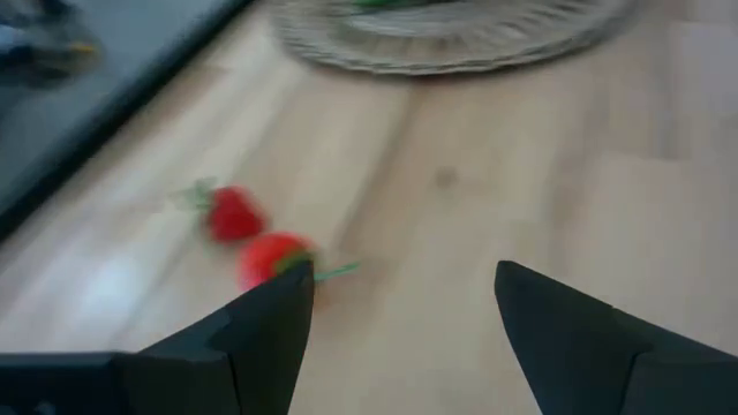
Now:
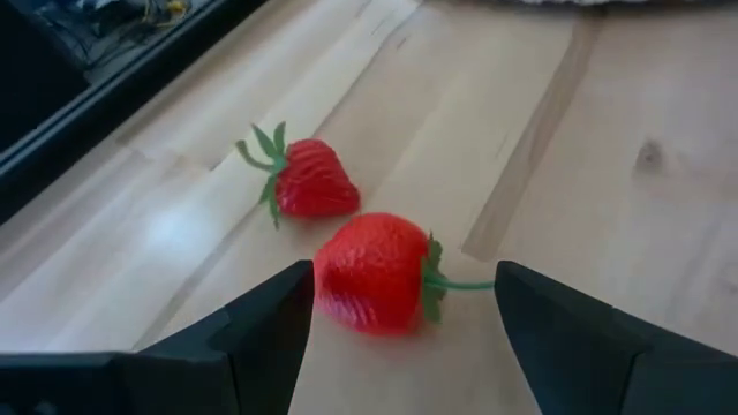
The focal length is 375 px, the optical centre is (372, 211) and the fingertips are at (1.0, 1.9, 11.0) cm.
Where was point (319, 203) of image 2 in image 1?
[240, 229]
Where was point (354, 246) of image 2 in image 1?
[262, 256]
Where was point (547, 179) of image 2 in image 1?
[385, 198]
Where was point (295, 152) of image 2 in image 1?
[219, 197]
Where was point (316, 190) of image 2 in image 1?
[236, 221]
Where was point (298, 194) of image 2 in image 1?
[225, 224]
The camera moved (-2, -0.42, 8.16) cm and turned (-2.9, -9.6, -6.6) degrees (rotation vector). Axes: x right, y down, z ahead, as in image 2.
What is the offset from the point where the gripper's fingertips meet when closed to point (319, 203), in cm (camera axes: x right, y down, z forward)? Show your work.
Same point in image 1: (240, 229)
Lens distortion: small, but the shift is too small to rely on once the turn is undone
Depth by eye ~ 14.9 cm
Right of the camera = (x - centre x) * depth / focal length = (319 - 372) * 14.9 / 375 = -2.1 cm
Down from the camera = (y - centre y) * depth / focal length = (203 - 211) * 14.9 / 375 = -0.3 cm
From the fingertips = (right, down, depth) - fingertips = (-2.1, -0.3, 14.9) - (1.0, 1.9, 11.0) = (-3.1, -2.2, 3.9) cm
Between the fingers? no
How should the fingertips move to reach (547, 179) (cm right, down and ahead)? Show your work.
Same point in image 1: (385, 198)
Lens distortion: small
Without the rotation = (385, 198) rotated by (2.9, 9.6, 6.6) degrees = (451, 184)
Disparity in x = 451 - 547 = -96 px
Pixels from centre = 451 - 372 = 79 px
Depth = (focal length * move right - pixels from centre * move ahead) / disparity = (375 * (-2) - 79 * 8.16) / (-96) = (-750 - 644.64) / (-96) = -1394.64 / (-96) = 14.5 cm
Right of the camera = (x - centre x) * depth / focal length = (547 - 372) * 14.5 / 375 = 6.8 cm
Down from the camera = (y - centre y) * depth / focal length = (179 - 211) * 14.5 / 375 = -1.2 cm
From the fingertips = (right, down, depth) - fingertips = (6.8, -1.2, 14.5) - (1.0, 1.9, 11.0) = (5.8, -3.1, 3.5) cm
Between the fingers? no
